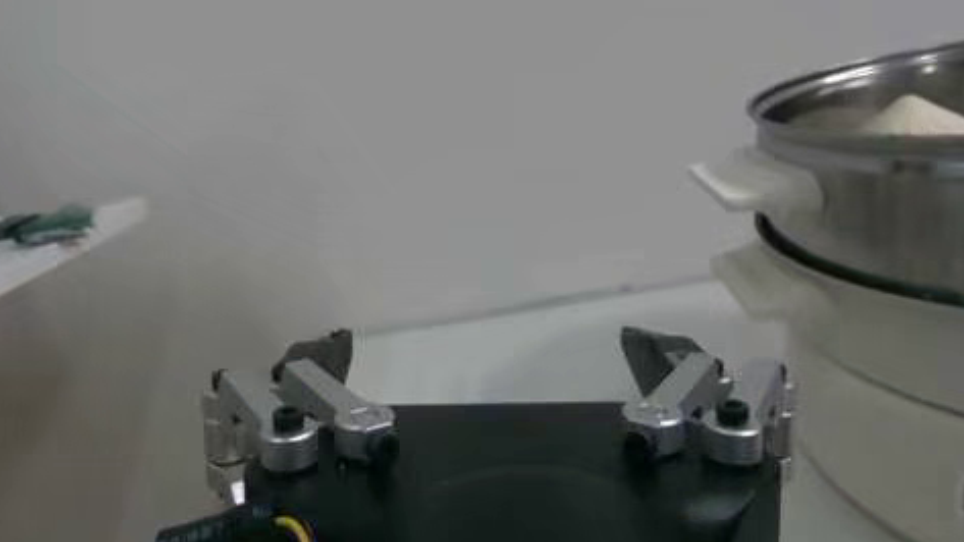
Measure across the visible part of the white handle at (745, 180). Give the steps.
Real size: about 6.3 cm
Edge pixels: (695, 180), (816, 180)
Size in pixels = 816 - 695 = 121 px
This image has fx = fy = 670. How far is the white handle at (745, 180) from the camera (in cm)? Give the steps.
Depth = focal length * real size / size in pixels = 670 * 6.3 / 121 = 34.9 cm
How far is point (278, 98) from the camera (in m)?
0.677
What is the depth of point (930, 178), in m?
0.266
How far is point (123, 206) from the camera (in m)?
0.614
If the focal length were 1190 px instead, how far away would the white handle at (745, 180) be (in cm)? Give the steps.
Depth = focal length * real size / size in pixels = 1190 * 6.3 / 121 = 62.0 cm
